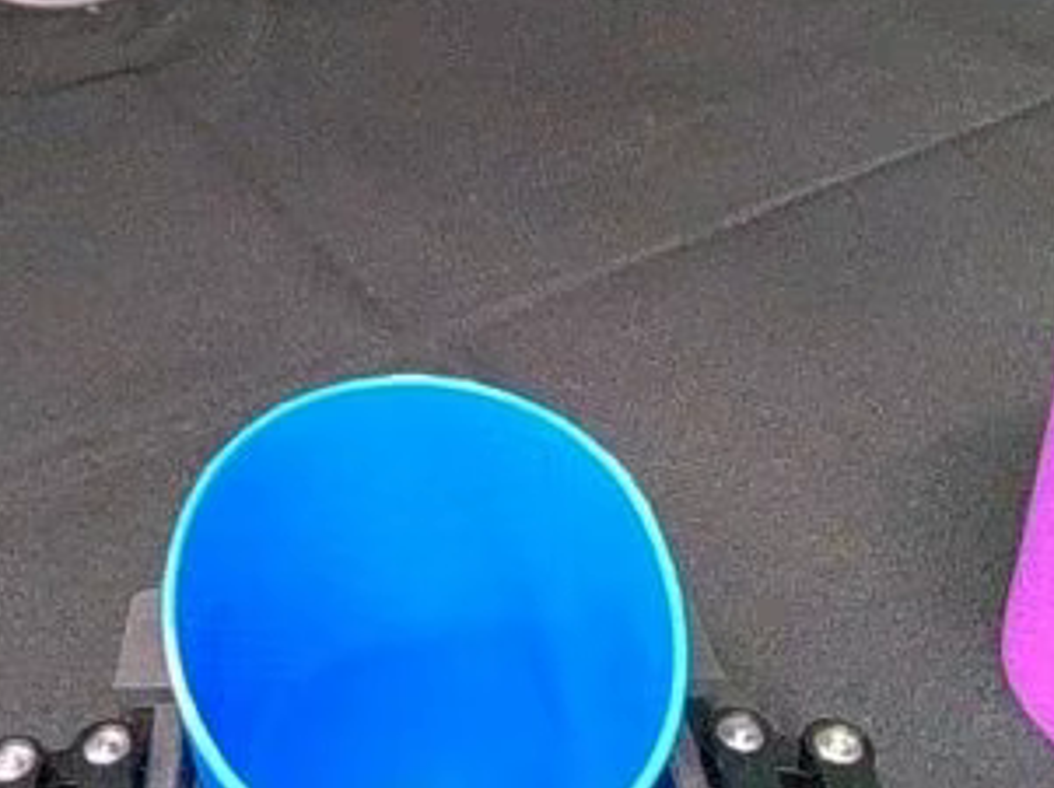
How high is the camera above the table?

21.0cm

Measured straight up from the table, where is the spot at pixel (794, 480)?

0.0cm

